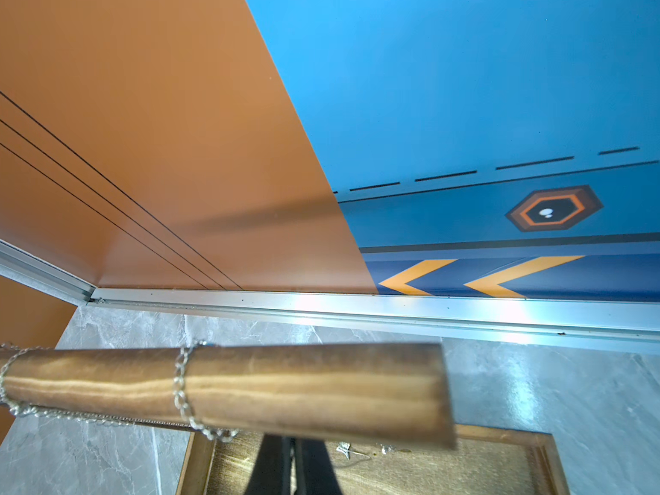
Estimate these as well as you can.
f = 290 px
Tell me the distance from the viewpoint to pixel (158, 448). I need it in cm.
32.2 centimeters
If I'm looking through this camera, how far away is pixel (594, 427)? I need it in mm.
235 millimeters
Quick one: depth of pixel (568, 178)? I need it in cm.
18.5 centimeters
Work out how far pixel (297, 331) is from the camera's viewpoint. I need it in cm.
34.7 centimeters
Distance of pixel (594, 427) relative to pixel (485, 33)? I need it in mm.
260 millimeters
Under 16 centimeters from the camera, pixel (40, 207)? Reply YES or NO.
NO
